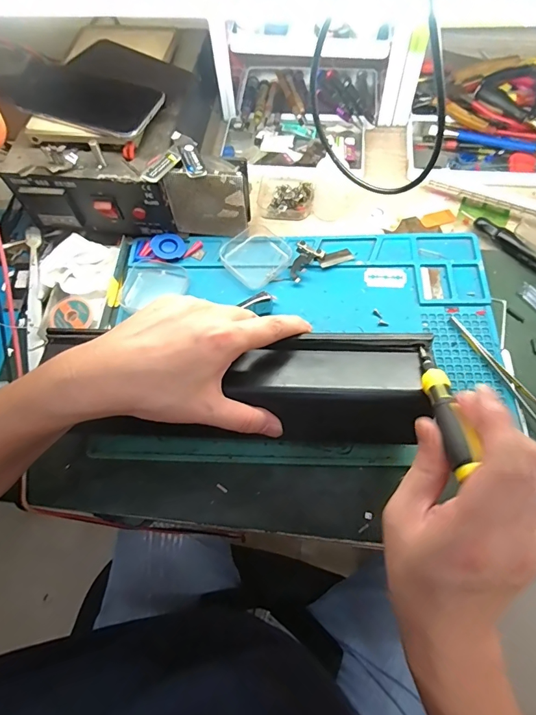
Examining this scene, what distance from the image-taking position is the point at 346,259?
0.44m

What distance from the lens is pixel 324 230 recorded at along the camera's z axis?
475mm

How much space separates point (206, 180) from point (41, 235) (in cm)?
21.5

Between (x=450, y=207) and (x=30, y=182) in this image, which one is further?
(x=450, y=207)

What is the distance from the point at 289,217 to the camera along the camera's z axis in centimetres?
47.7

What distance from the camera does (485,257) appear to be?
434 mm

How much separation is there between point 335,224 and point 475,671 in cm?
41.5

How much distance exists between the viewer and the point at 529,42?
0.51 metres

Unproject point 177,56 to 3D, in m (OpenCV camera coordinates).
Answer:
(-0.105, -0.348, 0.472)

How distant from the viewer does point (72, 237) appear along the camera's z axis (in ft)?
1.51

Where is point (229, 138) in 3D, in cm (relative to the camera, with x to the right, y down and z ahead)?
(-5.1, -28.8, 53.8)

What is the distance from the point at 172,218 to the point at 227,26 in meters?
0.23

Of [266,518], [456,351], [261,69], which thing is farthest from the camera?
[261,69]

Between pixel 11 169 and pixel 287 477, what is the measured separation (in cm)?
39.7

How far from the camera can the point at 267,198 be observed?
1.616ft

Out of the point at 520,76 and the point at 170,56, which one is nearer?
the point at 170,56

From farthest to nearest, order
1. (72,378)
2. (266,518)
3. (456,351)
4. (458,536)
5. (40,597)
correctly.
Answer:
(40,597) > (456,351) > (266,518) > (72,378) > (458,536)

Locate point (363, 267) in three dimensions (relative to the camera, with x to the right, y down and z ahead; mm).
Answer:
(102, -96, 436)

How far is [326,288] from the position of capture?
0.43m

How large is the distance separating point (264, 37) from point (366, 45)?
0.12 metres

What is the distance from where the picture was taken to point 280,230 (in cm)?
47.7

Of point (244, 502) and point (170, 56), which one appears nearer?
point (244, 502)

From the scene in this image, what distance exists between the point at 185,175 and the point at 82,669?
415mm
